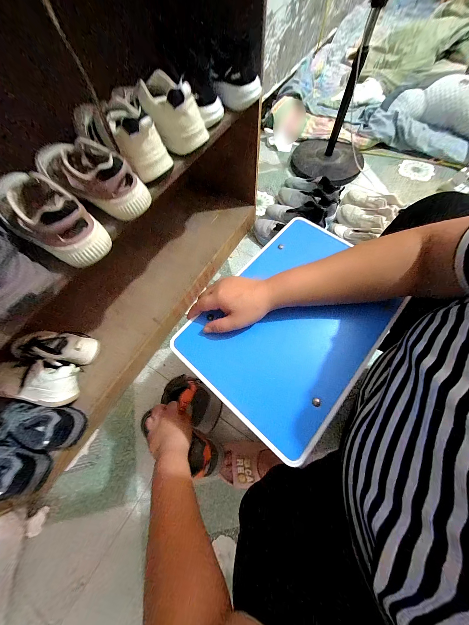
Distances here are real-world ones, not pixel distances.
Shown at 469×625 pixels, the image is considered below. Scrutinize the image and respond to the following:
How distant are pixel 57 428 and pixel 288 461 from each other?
1.887ft

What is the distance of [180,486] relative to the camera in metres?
0.293

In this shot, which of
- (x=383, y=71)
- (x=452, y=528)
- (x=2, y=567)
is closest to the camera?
(x=452, y=528)

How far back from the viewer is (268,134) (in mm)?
1172

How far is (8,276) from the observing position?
0.279 metres

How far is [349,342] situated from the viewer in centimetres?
30.2

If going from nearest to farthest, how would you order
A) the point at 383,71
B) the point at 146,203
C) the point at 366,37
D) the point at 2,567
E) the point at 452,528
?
the point at 452,528 < the point at 146,203 < the point at 2,567 < the point at 366,37 < the point at 383,71

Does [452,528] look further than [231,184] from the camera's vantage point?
No

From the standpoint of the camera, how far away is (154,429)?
390 mm

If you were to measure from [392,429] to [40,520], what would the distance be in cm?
90.8

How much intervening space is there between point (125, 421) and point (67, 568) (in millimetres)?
354

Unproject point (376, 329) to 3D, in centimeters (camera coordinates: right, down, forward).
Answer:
(20.5, 2.4, 29.7)

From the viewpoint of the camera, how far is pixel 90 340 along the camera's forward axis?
63.8 centimetres

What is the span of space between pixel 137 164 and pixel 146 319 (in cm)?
44.4

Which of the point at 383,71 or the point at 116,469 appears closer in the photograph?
the point at 116,469

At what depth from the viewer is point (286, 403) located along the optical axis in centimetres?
27.7

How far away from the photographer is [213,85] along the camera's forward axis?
479 millimetres

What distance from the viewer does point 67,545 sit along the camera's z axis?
0.564 metres

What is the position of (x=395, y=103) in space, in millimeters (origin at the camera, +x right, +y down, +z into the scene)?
(767, -998, 981)

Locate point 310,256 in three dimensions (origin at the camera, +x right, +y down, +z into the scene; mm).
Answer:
(139, -102, 376)

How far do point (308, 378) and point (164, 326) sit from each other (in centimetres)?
55.2

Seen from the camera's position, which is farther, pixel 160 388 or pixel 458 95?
pixel 458 95

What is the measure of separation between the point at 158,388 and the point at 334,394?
599 millimetres
